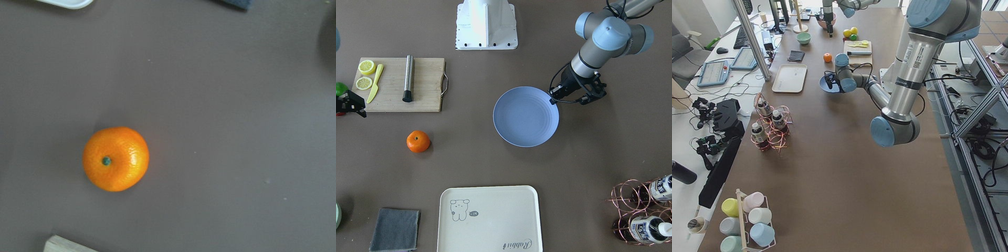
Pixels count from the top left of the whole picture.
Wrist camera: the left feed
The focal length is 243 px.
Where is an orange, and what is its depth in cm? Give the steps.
Location: (116, 159)
Edge pixels: (82, 159), (149, 159)
Span in the image = 149 - 82 = 67 px
Physical span ≈ 7.2 cm
Distance from the camera = focal length * physical span / span in the image = 243 * 7.2 / 67 = 26.1 cm
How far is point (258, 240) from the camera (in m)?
0.29
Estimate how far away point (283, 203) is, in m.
0.28
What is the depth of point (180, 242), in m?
0.30
